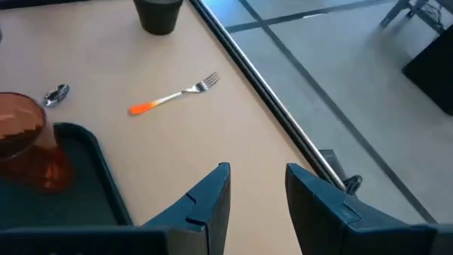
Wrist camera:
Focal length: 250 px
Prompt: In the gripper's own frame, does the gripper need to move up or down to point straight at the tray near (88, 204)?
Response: down

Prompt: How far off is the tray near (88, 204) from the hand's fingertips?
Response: approx. 39 centimeters

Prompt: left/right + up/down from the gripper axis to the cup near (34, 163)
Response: left 25 centimeters, then down 7 centimeters

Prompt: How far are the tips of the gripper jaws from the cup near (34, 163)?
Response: approx. 31 centimeters

